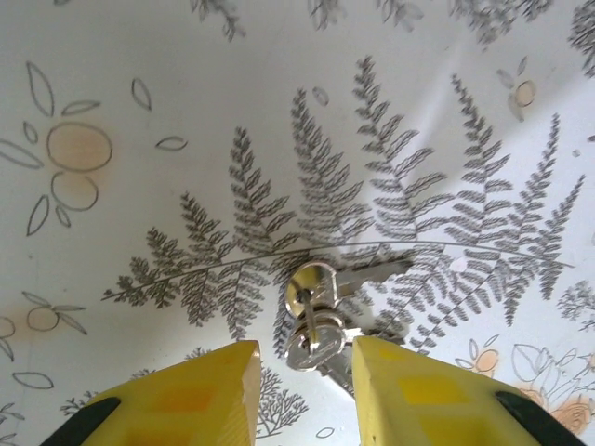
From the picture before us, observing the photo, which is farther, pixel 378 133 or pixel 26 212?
pixel 378 133

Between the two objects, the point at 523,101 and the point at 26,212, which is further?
the point at 523,101

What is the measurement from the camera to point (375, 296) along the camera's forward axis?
0.383 ft

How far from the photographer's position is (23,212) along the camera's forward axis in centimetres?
8.0

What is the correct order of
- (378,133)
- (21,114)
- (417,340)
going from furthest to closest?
(417,340) > (378,133) > (21,114)

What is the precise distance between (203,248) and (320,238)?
3.3 centimetres

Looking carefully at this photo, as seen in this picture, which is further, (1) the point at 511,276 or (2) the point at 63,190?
(1) the point at 511,276

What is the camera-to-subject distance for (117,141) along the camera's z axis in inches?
3.23

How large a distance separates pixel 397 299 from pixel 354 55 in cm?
7.6

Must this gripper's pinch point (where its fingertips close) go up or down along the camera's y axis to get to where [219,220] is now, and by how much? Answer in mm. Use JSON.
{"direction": "up", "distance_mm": 35}

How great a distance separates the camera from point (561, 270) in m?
0.141

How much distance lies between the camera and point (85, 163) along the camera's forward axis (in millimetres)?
81

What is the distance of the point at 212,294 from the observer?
0.327 ft

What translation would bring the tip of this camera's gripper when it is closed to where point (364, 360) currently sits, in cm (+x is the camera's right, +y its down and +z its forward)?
(1.2, -0.5, -1.6)

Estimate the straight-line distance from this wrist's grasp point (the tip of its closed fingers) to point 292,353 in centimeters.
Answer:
2.0

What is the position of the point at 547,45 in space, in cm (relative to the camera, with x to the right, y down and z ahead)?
(7.5, -5.5, 11.0)

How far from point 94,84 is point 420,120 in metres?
0.083

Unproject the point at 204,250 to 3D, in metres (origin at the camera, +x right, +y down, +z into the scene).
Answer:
(-0.025, 0.007, 0.095)

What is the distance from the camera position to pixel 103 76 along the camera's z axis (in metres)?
0.078

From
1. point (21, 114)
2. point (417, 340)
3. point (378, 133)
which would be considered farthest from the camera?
point (417, 340)

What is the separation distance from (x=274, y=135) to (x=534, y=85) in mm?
85

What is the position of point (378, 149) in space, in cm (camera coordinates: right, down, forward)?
(2.2, -2.1, 10.2)

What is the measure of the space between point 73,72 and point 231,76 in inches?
1.30

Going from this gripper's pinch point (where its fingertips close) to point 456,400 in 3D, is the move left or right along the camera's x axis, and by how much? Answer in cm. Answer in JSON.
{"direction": "right", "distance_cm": 2.7}

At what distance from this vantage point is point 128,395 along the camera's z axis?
0.215 feet

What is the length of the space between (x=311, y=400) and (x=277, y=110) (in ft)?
0.308

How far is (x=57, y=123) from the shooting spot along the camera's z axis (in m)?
0.078
